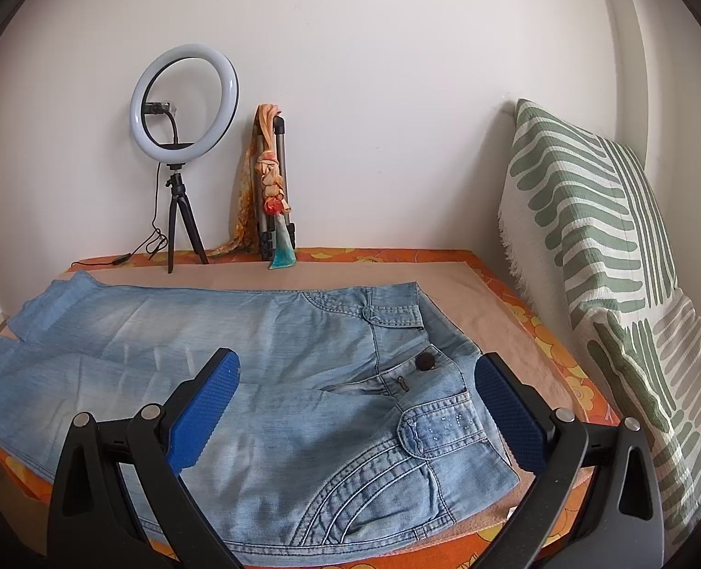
Measured from the camera, is point (440,336) farther than the pants at (306,396)? (Y/N)
=> Y.
The table at (556,349) or the dark button at (425,362), which one's closer?
=> The dark button.
How much extra distance from the camera does point (371,168) have compared with point (436,356)?
=> Approx. 277 mm.
